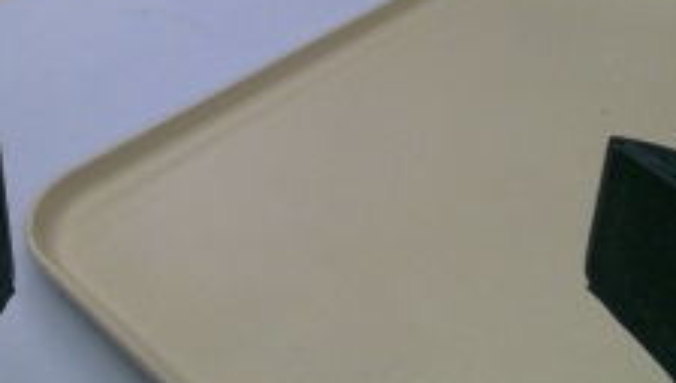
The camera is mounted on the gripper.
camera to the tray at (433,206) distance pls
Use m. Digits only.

0.245

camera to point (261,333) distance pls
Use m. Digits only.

0.198

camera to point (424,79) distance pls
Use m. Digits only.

0.315

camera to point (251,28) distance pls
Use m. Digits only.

0.365

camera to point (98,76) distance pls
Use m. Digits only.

0.320

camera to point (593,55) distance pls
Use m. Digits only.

0.335

